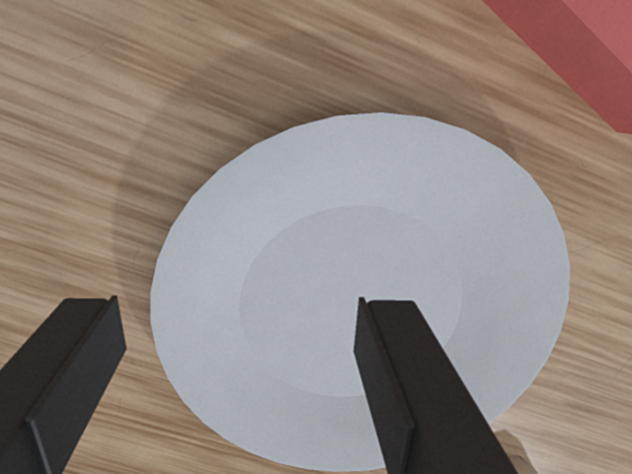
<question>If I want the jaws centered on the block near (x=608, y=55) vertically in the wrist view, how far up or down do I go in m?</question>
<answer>up 0.071 m</answer>
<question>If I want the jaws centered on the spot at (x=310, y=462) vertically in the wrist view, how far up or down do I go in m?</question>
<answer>down 0.196 m</answer>
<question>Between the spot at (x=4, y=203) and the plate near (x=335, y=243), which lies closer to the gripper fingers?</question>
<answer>the plate near (x=335, y=243)</answer>
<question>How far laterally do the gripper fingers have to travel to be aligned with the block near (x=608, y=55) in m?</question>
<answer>right 0.149 m</answer>
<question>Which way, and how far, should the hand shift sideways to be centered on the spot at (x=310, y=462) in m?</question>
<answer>right 0.040 m</answer>
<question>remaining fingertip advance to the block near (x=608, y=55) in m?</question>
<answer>around 0.094 m</answer>
